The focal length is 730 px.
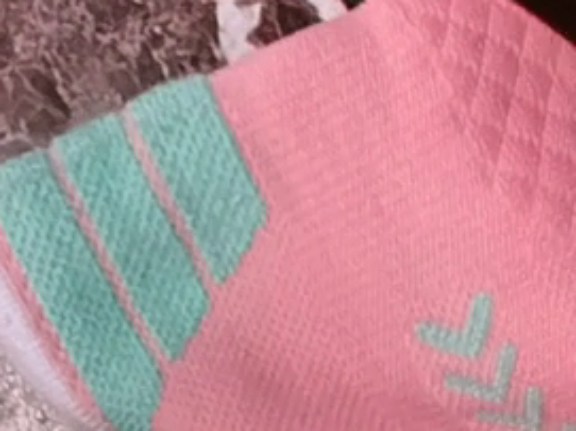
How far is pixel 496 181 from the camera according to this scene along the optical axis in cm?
11.6

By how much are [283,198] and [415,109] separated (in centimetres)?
2.6

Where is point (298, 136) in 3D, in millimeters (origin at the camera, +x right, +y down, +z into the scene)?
(2, -13, 118)

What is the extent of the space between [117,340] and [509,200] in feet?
0.218

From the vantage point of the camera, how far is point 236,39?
0.140 meters

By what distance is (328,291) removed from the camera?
114 millimetres

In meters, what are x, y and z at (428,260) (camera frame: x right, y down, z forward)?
(0.022, 0.007, 0.115)

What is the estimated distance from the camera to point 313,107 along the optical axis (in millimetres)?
119

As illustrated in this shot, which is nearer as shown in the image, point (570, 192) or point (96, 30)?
point (570, 192)

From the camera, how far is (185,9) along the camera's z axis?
142mm

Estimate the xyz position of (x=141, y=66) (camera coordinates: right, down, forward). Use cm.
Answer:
(-2.8, -3.0, 14.0)

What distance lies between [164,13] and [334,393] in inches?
3.22

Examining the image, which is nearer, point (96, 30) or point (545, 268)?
point (545, 268)

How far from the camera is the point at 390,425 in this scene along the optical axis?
106 mm

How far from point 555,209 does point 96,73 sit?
0.090 meters

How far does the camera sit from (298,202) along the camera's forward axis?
4.60 inches

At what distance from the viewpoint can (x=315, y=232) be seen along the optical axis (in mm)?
116

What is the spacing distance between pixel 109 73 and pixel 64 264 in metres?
0.048

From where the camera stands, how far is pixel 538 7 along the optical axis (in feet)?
0.246

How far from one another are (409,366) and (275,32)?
69mm
